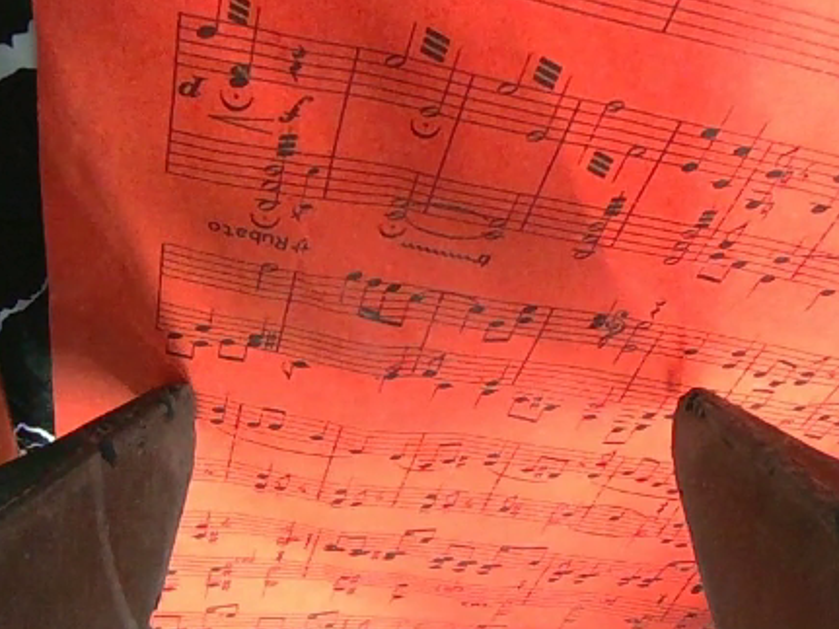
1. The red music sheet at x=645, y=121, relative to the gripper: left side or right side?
right
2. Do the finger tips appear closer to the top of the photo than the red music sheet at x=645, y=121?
no
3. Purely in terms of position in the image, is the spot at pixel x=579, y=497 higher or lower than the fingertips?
lower
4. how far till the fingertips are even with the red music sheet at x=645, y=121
10 millimetres
